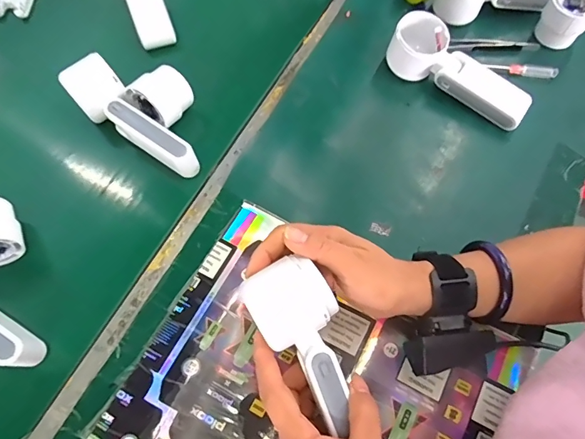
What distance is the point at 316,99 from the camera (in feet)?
1.562

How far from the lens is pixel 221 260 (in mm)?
395

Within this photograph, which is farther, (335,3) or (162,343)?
(335,3)

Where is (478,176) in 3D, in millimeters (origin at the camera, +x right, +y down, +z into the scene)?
(200, -46, 434)

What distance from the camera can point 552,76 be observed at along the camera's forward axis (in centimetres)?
48.0

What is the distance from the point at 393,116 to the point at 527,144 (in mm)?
152

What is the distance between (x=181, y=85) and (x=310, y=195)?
17.9 cm

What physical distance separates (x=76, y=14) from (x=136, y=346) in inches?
17.40

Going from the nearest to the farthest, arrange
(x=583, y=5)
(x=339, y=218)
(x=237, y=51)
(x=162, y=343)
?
(x=162, y=343)
(x=339, y=218)
(x=583, y=5)
(x=237, y=51)

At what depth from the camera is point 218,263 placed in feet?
1.293

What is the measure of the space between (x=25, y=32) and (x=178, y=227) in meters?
0.341

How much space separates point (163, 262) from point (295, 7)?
0.512m

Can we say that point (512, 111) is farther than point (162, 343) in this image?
Yes

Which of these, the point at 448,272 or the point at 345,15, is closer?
the point at 448,272

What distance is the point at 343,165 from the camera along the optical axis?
43.9 cm

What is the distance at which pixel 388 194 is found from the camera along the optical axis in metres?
0.424

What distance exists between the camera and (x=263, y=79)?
0.752 metres

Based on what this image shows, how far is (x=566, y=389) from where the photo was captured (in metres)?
0.242

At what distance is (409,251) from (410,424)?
15.6 cm

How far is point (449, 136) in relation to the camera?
0.455 m

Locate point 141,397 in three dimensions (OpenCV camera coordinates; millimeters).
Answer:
(-123, 147, 342)

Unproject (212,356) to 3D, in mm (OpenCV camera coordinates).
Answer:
(-69, 120, 361)

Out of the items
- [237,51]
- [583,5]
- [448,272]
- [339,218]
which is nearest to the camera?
[448,272]
